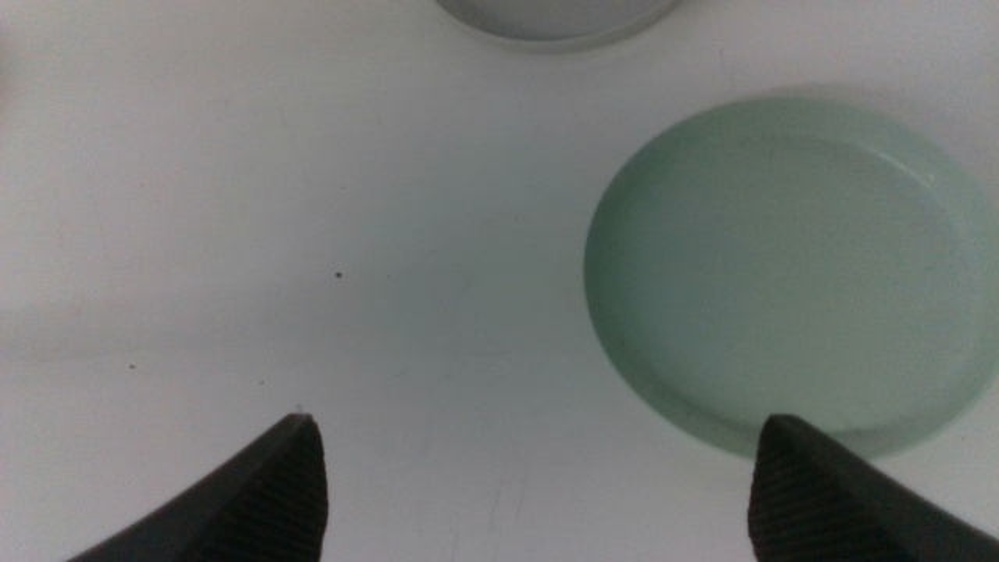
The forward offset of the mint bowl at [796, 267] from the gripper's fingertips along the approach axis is 8.8 inches.
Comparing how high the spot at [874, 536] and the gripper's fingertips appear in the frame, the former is lower.
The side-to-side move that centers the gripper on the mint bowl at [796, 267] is 5.3 inches right.
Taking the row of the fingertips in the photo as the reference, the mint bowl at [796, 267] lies above it.
